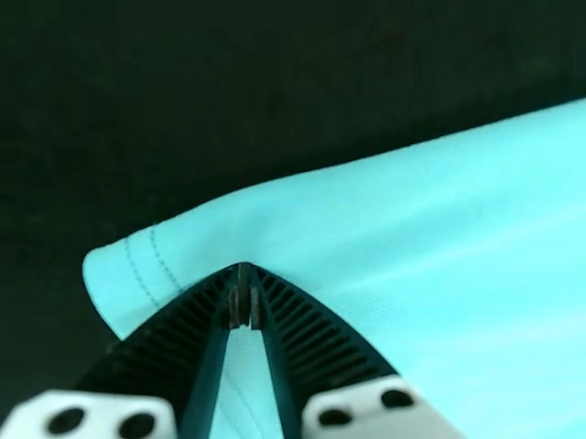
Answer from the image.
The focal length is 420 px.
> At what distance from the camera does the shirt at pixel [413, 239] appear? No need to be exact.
Roughly 132 millimeters.
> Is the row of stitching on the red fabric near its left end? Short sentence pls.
There is stitching near the left end, but the fabric is light turquoise, not red.
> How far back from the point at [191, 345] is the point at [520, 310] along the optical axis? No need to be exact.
Roughly 46 millimeters.
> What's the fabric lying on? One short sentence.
The fabric is lying on a dark surface.
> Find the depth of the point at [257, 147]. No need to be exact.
Roughly 125 millimeters.
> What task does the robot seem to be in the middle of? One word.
Folding
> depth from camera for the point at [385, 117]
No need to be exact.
Roughly 122 millimeters.
